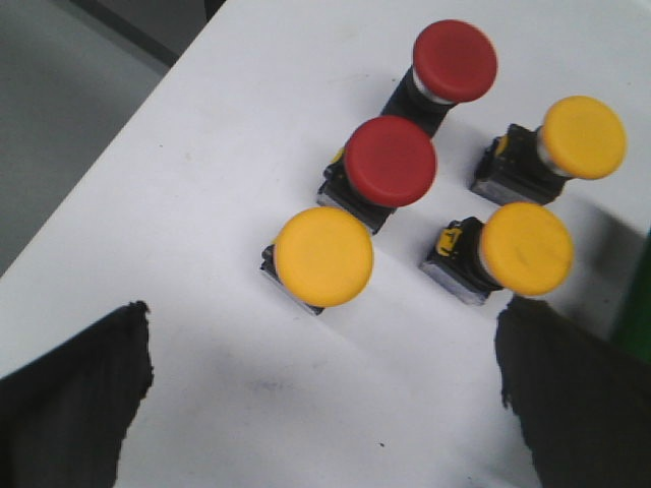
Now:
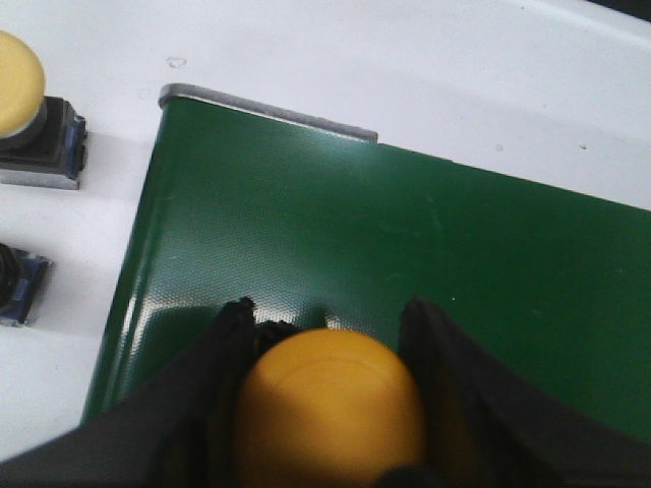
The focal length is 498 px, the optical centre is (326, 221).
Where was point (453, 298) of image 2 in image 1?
out of view
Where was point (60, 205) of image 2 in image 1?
hidden
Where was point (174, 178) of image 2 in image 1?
out of view
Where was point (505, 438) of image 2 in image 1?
on the gripper
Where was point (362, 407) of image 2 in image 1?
out of view
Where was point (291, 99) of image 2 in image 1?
out of view
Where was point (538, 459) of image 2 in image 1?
on the gripper
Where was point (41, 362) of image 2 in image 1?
[467, 334]
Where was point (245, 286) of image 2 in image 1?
out of view
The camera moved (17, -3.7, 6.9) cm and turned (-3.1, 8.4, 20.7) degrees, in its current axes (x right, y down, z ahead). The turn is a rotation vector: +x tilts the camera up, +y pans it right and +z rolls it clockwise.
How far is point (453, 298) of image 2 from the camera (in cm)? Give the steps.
Same point in image 1: out of view, so can't triangulate
Depth ≈ 18.4 cm
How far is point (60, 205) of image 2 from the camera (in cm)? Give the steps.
Same point in image 1: hidden, so can't triangulate
Depth ≈ 22.6 cm
